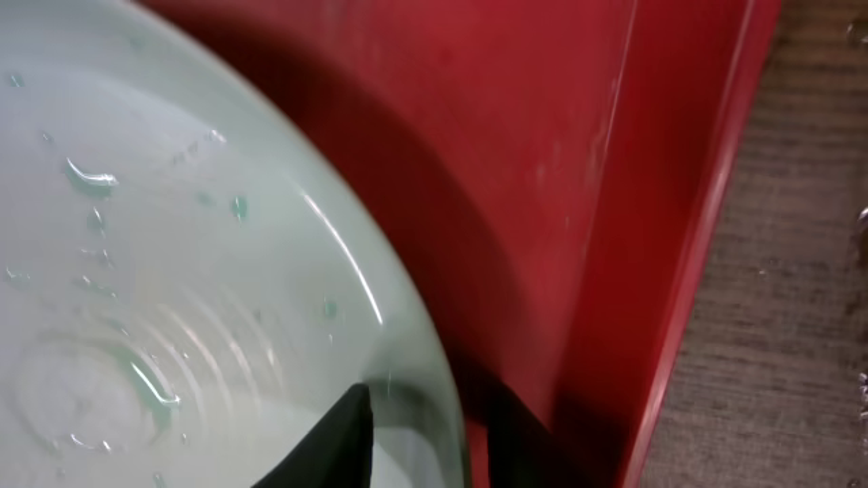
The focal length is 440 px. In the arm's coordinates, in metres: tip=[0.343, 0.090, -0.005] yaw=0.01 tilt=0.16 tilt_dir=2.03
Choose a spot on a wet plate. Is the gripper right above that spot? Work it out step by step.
Wet plate: pixel (163, 271)
Spot straight below the gripper: (429, 403)
Gap right in the picture ≈ -0.058 m
Gap up in the picture ≈ 0.028 m
Picture right, in the arm's axes = (cos(yaw), sin(yaw)) = (cos(0.01), sin(0.01)) = (1.000, 0.010)
Picture up, in the arm's axes = (-sin(yaw), cos(yaw)) = (-0.010, 1.000)
Move = gap right · picture right + gap up · picture up = -0.058 · (1.000, 0.010) + 0.028 · (-0.010, 1.000) = (-0.058, 0.027) m
Goal = tip + move = (0.343, 0.090) + (-0.058, 0.027) = (0.285, 0.117) m
Distance to move = √((-0.058)² + 0.027²) = 0.064 m
Lined up (within 0.02 m)? 0.064 ≥ 0.02, so no
